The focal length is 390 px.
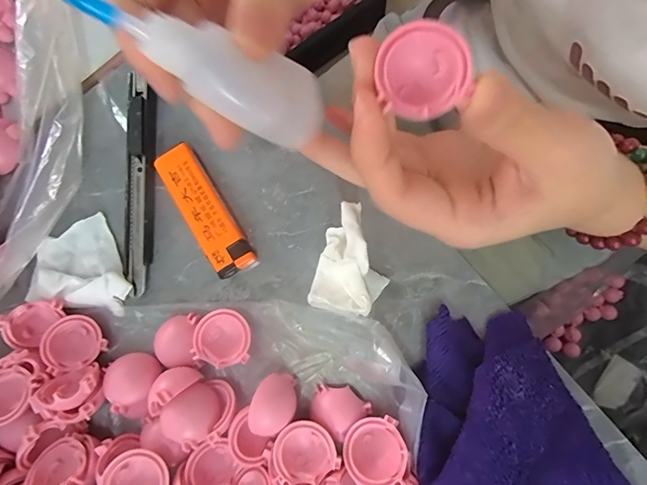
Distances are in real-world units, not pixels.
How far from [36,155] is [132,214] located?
6.6cm

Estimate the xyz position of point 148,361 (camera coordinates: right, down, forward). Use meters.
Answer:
(-0.097, 0.066, 0.209)

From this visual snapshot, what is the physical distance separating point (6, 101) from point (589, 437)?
0.369 metres

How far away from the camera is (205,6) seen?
15.8cm

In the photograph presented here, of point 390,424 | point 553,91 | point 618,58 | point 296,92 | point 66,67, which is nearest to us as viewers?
point 296,92

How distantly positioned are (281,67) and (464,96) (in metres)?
0.066

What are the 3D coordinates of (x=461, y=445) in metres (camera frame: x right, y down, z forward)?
(0.061, 0.090, 0.175)

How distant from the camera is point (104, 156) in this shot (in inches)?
9.30

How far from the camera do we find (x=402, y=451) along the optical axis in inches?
7.18

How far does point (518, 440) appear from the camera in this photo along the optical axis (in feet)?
0.568

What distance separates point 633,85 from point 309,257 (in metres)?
0.195

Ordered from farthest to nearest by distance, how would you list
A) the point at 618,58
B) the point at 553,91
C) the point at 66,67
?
the point at 553,91 > the point at 66,67 > the point at 618,58

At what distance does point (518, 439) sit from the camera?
173mm

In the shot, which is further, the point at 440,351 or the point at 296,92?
the point at 440,351

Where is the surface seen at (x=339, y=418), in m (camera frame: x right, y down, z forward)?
(0.008, 0.088, 0.194)

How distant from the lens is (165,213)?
0.228 metres

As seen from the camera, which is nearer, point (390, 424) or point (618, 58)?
point (390, 424)

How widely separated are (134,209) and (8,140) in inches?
3.58

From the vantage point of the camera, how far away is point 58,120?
0.217 metres

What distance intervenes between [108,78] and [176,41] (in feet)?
0.508

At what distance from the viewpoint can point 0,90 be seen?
0.763ft

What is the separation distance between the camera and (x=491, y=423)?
175 millimetres
